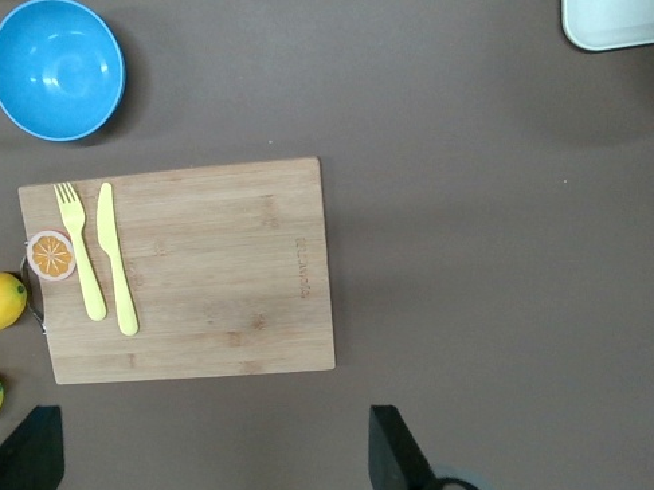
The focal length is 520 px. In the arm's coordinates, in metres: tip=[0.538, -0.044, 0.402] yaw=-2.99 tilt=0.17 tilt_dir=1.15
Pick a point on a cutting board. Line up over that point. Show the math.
Cutting board: pixel (223, 242)
Going straight down, the gripper lands at: (275, 192)
Error right in the image ≈ -0.057 m
Error up in the image ≈ -0.054 m
Image right, in the arm's axes = (cos(yaw), sin(yaw)) = (cos(-2.99), sin(-2.99)) = (-0.989, -0.151)
Image up, in the arm's axes = (-sin(yaw), cos(yaw)) = (0.151, -0.989)
Move = error right * image right + error up * image up = -0.057 * (-0.989, -0.151) + (-0.054) * (0.151, -0.989) = (0.048, 0.062) m
Goal = tip + move = (0.538, -0.044) + (0.048, 0.062) = (0.586, 0.018) m
Length of the move = sqrt(0.048^2 + 0.062^2) = 0.078 m
Lined up before moving (within 0.02 m)? 0.078 >= 0.02, so no
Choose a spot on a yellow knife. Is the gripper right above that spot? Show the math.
Yellow knife: pixel (106, 227)
Going straight down, the gripper lands at: (275, 192)
Error right in the image ≈ -0.186 m
Error up in the image ≈ -0.037 m
Image right, in the arm's axes = (cos(yaw), sin(yaw)) = (cos(-2.99), sin(-2.99)) = (-0.989, -0.151)
Image up, in the arm's axes = (-sin(yaw), cos(yaw)) = (0.151, -0.989)
Move = error right * image right + error up * image up = -0.186 * (-0.989, -0.151) + (-0.037) * (0.151, -0.989) = (0.178, 0.065) m
Goal = tip + move = (0.538, -0.044) + (0.178, 0.065) = (0.716, 0.021) m
Length of the move = sqrt(0.178^2 + 0.065^2) = 0.189 m
Lined up (within 0.02 m)? 0.189 >= 0.02, so no
